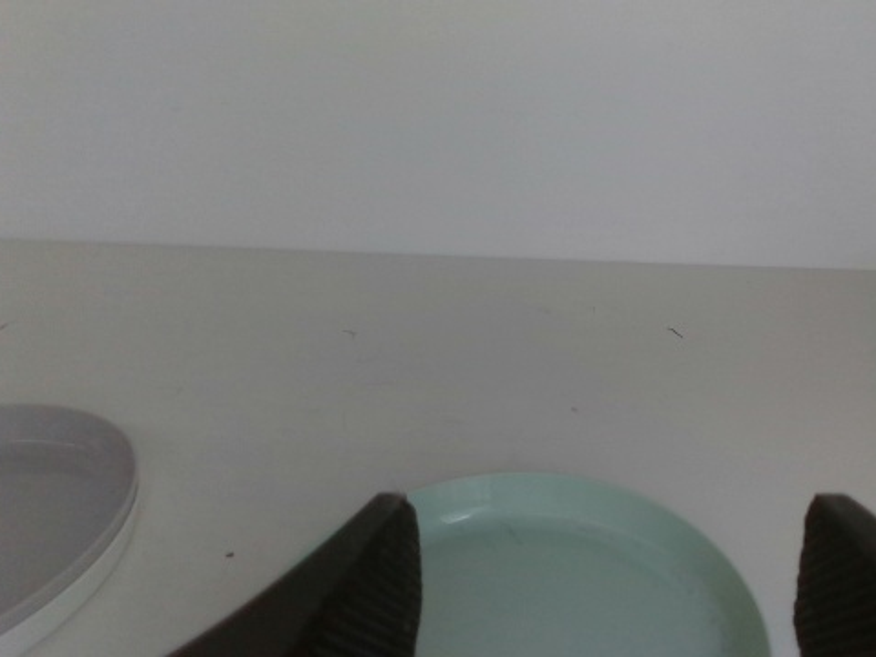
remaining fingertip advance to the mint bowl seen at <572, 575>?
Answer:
183 mm forward.
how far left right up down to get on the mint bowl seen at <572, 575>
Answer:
You'd go 5 mm to the left and 139 mm down.
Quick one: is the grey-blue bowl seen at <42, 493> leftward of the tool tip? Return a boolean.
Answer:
true
